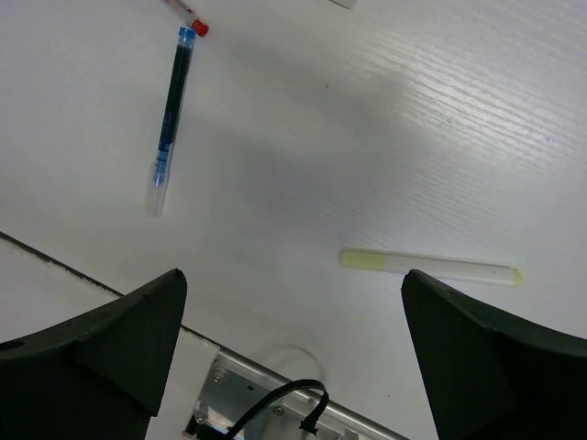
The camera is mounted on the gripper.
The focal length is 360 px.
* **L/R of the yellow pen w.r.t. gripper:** right
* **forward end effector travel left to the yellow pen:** 6.4 cm
